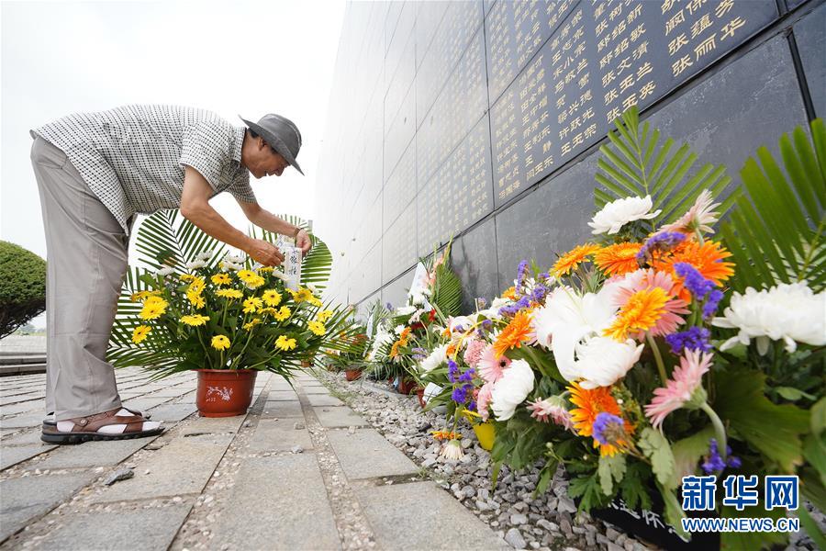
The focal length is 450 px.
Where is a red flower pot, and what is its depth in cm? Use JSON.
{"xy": [225, 391], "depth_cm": 124.8}
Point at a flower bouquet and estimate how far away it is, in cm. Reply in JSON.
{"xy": [220, 325], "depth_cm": 126.3}
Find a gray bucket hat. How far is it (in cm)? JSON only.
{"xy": [279, 136], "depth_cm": 125.8}
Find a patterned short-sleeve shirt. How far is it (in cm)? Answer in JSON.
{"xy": [150, 155], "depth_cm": 112.4}
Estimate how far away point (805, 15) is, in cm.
71.6
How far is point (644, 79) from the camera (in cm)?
96.0
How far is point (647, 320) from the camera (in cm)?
52.8
